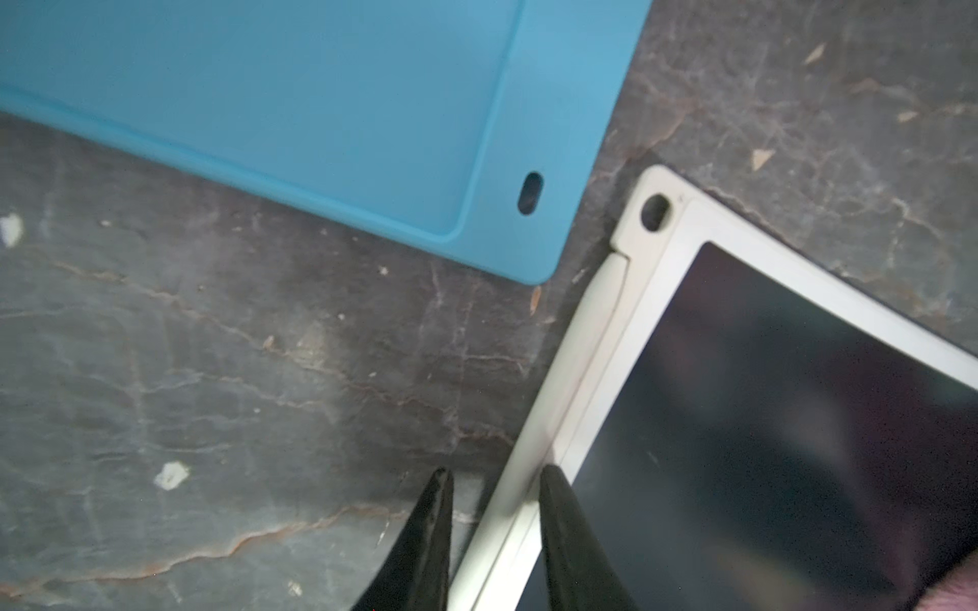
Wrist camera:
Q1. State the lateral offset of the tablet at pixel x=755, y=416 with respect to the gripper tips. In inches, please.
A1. 3.0 in right

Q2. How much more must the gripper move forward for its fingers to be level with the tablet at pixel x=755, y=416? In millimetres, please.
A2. Roughly 10 mm

